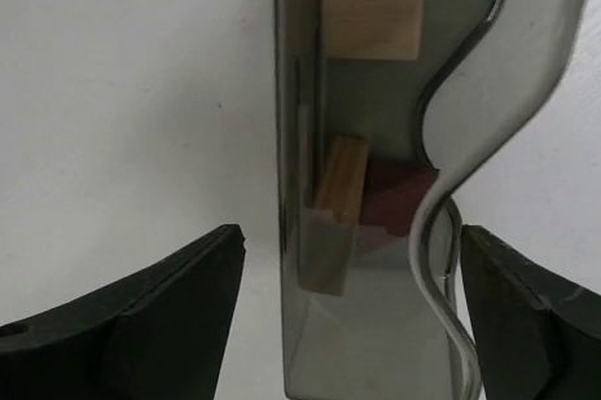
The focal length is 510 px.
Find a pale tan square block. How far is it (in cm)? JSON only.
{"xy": [373, 9], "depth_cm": 15.3}
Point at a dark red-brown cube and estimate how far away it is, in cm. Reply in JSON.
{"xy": [399, 197], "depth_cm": 20.0}
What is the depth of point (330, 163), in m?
0.18
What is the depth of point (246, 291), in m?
0.24
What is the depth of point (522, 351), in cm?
8.8
